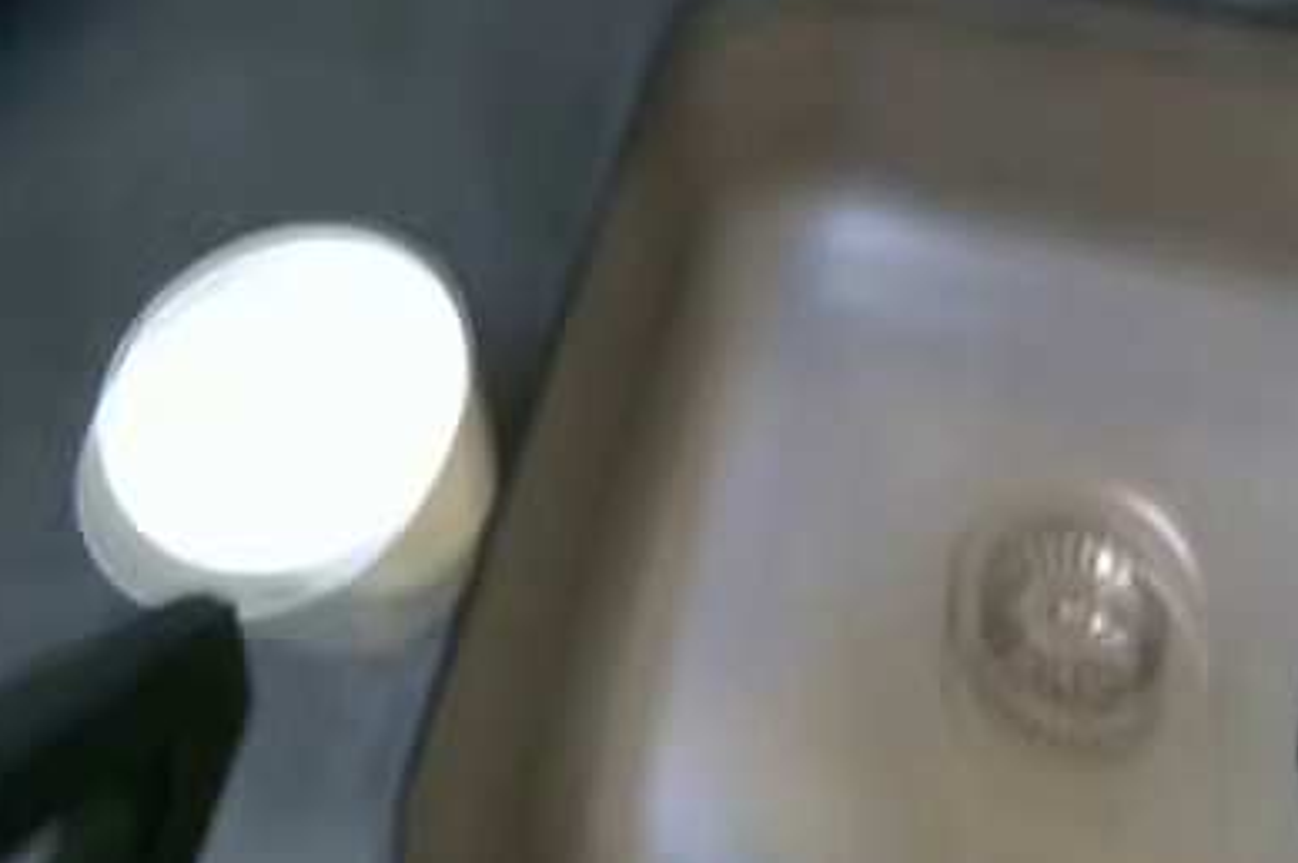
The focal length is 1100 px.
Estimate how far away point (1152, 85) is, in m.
0.447
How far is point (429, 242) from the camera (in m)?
0.342
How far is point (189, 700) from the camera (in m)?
0.086
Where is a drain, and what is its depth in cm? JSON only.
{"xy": [1058, 600], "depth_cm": 49.3}
